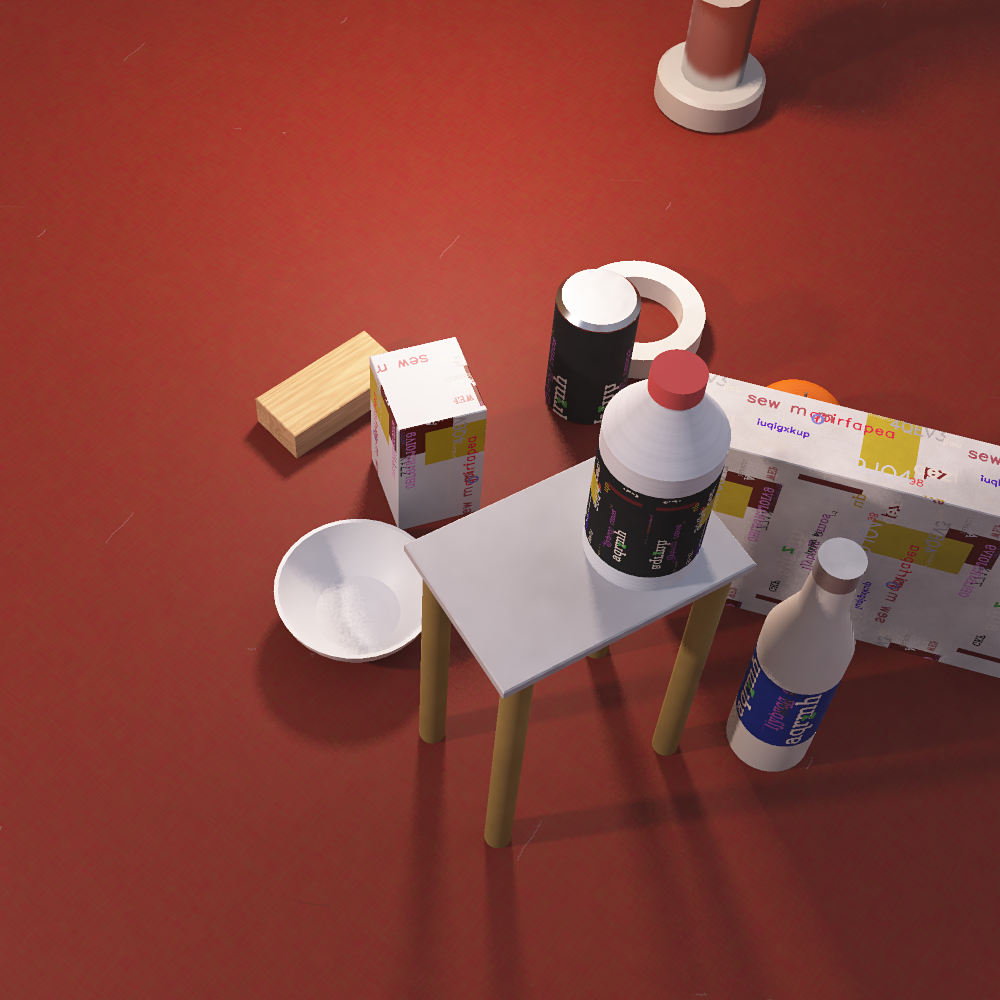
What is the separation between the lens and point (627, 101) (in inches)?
59.06

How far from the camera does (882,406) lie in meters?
1.29

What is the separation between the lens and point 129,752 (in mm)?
1074

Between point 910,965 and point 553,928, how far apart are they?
237mm

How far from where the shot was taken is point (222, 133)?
56.82 inches

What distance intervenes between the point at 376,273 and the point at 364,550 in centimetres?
30.3

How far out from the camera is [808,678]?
3.218 ft

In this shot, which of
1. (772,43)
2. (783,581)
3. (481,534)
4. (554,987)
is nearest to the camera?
(481,534)

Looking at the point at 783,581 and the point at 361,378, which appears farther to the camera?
the point at 361,378

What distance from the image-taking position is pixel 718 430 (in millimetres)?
809

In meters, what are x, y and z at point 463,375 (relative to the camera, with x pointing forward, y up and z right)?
(1.123, 0.091, -0.027)

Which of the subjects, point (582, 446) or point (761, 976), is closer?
point (761, 976)

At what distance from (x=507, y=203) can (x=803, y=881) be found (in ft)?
2.21

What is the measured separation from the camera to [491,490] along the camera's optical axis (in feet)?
4.01

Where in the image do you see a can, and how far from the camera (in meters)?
(591, 343), 1.178 meters

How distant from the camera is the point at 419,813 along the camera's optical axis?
105.9 cm

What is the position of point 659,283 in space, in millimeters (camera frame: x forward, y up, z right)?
(1331, 187, 138)

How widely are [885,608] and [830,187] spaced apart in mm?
497
